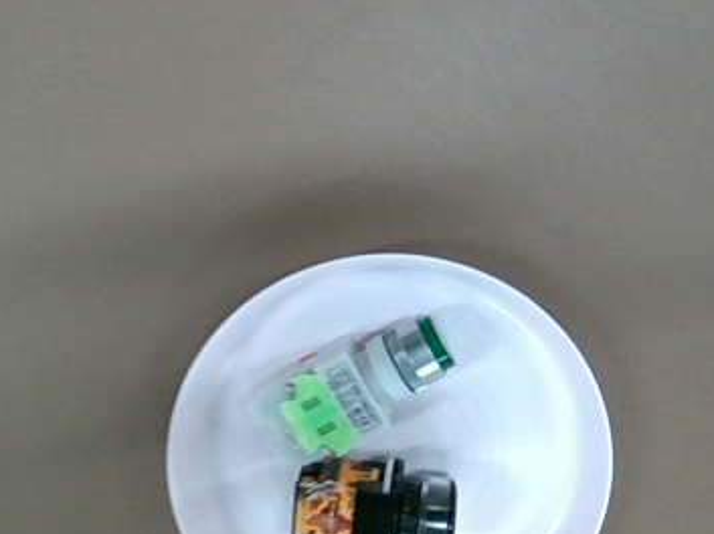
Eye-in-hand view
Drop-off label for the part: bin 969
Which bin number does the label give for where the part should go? Bin 969
What's the range from the camera to point x=545, y=268? roughly 12.8 in
Distance from camera to point x=666, y=225: does it exceed 6 in? yep
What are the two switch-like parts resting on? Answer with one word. Plate
Distance of the green-marked switch at x=367, y=379 from the lens? roughly 12.1 in
how far apart the green-marked switch at x=367, y=379 and point x=650, y=94 roughly 6.3 in
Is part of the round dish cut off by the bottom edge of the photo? Yes, it is cut off.
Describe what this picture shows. Two electrical switch-like parts, one white and green and the other black and orange, sit on a round white plate on a plain brownish-grey surface.
